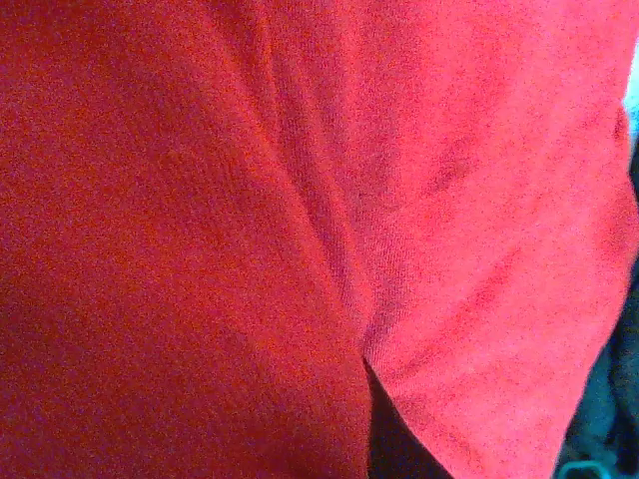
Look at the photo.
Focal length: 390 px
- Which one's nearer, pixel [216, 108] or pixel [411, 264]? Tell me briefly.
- Pixel [216, 108], it seems.
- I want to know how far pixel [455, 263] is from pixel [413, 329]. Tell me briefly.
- My estimate is 2.3cm.
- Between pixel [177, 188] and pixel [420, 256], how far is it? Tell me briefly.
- 6.6cm or so.
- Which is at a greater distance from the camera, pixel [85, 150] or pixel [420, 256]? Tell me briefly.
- Pixel [420, 256] is more distant.
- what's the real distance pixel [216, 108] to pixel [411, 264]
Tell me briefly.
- About 6.2cm apart.
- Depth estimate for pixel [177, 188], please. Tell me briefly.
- 6.8cm or so.
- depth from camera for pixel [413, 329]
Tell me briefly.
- The camera is 10.5cm from pixel [413, 329].
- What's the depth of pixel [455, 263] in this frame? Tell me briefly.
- I'd estimate 11.2cm.
